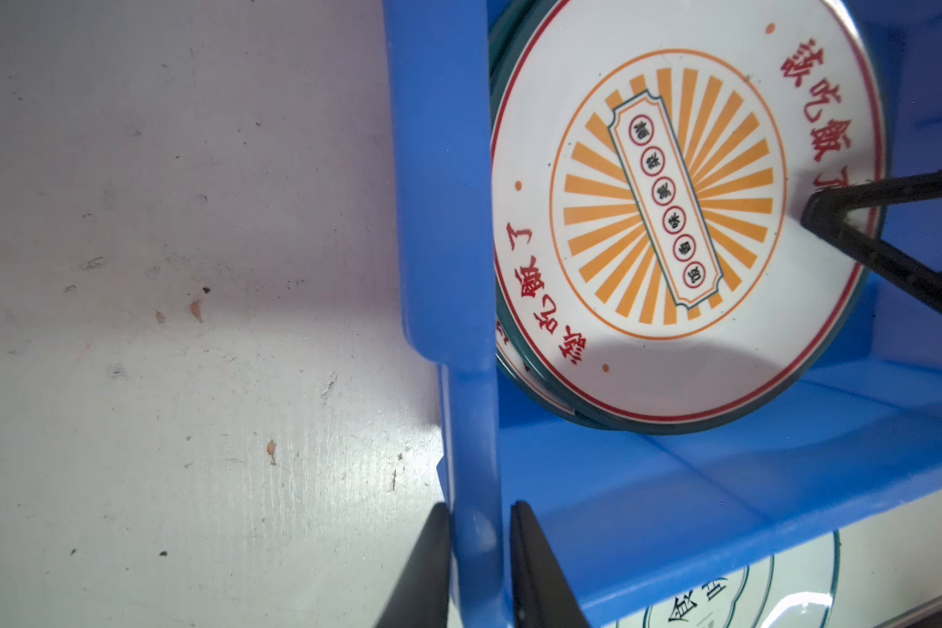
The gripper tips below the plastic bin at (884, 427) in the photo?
yes
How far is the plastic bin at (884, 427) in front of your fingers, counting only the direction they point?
7.2 centimetres
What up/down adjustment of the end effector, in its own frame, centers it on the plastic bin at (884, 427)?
3.7 centimetres down
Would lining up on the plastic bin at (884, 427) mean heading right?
yes
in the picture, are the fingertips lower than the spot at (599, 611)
no
